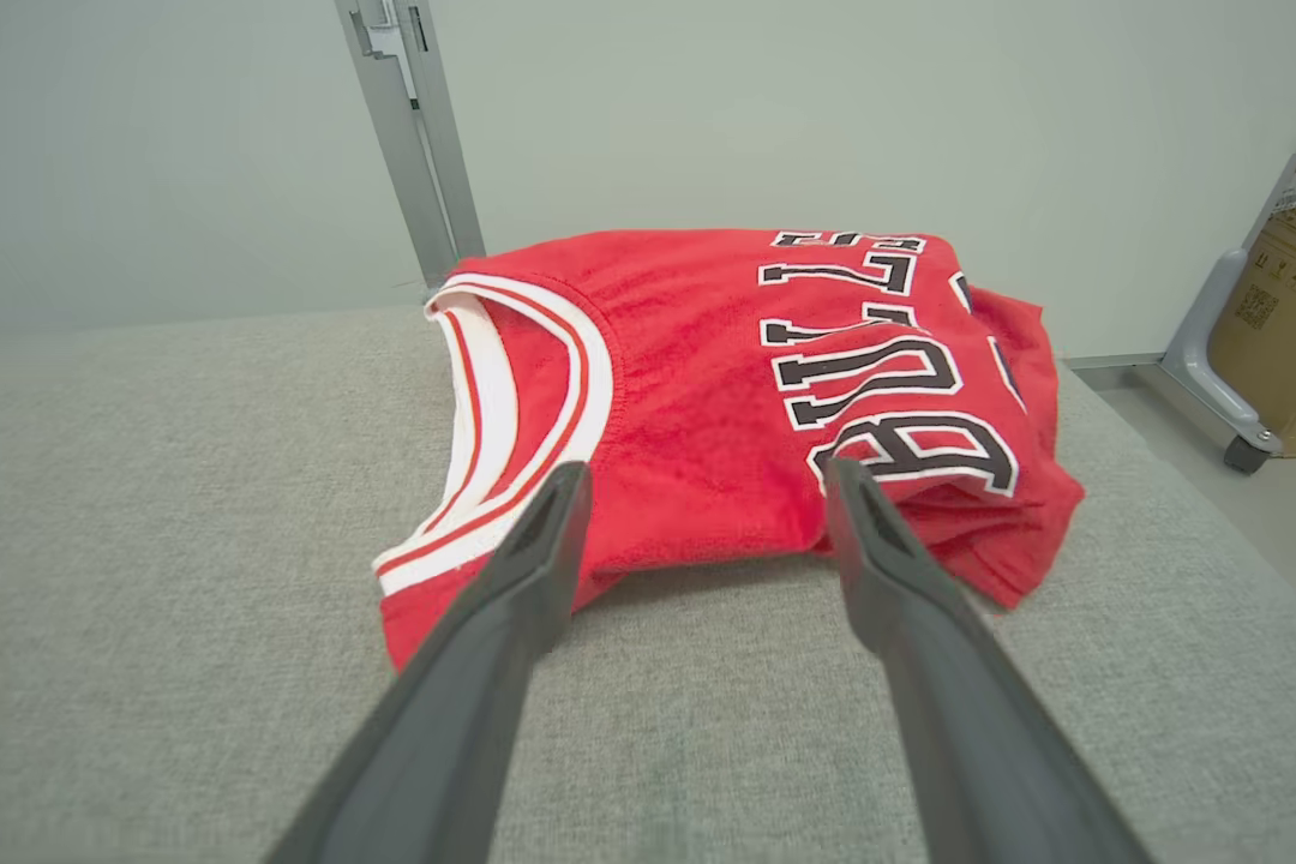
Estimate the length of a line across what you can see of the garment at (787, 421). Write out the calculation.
Physical size ≈ 22.4 cm
Endpoints: (452, 454), (1055, 395)
Size in the image = √((1055 - 452)² + (454 - 395)²) = 606 px
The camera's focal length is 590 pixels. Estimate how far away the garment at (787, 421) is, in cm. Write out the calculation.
Depth = focal length · physical size / size in the image = 590 · 22.4 / 606 = 21.8 cm
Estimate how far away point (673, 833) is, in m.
0.145
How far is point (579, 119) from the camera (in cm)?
56.7
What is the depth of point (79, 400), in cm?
28.1
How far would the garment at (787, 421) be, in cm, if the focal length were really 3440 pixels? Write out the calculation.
Depth = focal length · physical size / size in the image = 3440 · 22.4 / 606 = 127.2 cm
